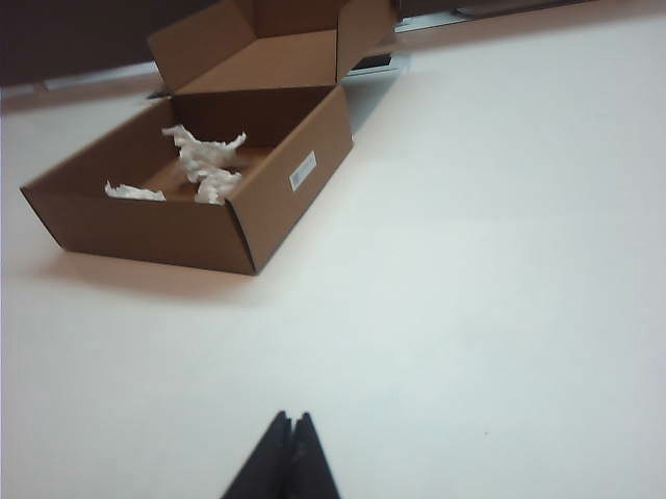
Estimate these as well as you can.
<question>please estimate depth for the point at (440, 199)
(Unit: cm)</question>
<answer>That's 35.2 cm.</answer>
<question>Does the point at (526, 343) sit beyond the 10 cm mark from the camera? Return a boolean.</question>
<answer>true</answer>
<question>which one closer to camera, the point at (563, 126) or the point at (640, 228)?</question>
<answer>The point at (640, 228) is closest.</answer>
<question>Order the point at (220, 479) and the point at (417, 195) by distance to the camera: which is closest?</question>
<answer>Looks like the point at (220, 479).</answer>
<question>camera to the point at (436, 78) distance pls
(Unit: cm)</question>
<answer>Close to 53.7 cm.</answer>
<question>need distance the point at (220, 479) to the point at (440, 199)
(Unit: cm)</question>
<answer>About 23.6 cm, straight-line.</answer>
